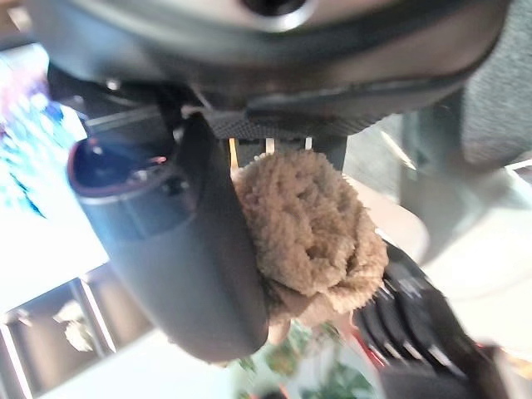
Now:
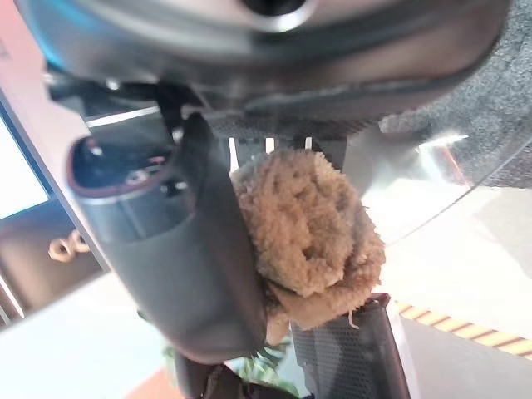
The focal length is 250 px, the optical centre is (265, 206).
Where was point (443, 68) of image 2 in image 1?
on the gripper
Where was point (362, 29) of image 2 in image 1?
on the gripper
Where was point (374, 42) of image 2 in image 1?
on the gripper
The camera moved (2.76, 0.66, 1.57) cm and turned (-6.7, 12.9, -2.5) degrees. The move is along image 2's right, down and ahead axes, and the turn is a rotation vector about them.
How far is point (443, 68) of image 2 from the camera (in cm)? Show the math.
In image 1: it moves with the camera, so can't triangulate
Estimated depth: about 4.8 cm
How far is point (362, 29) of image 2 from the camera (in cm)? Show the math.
In image 1: it moves with the camera, so can't triangulate
Estimated depth: about 4.0 cm
